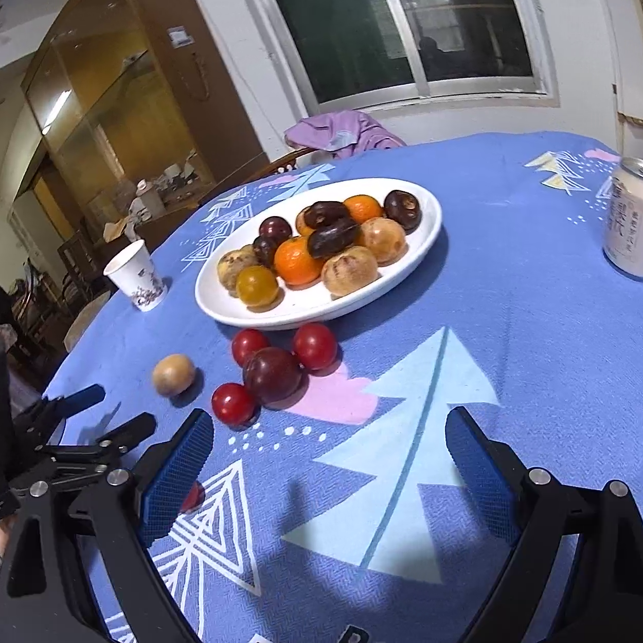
Trimming one side off the image so that the tan round fruit @ x=173, y=374 is cut out, which side goes, the left or right? Format: JSON -> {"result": "left"}
Should the robot plan a narrower path for the paper cup than for the tan round fruit @ x=173, y=374? Format: JSON -> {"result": "no"}
Compared with panning left, does panning the camera right carry more or less chance of the tan round fruit @ x=173, y=374 blocking the middle of the view? Format: JSON -> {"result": "less"}
If you rescaled a life-size picture of the paper cup to the real size of the tan round fruit @ x=173, y=374, would it get bigger? Format: JSON -> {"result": "no"}
If a cord tied at the lens exactly reached the paper cup, would it be too short for the tan round fruit @ x=173, y=374? Format: JSON -> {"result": "no"}
If things can only be pushed rightward in the camera's view, which of the paper cup or the dark plum should be pushed to widen the gap between them? Format: JSON -> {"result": "the dark plum"}
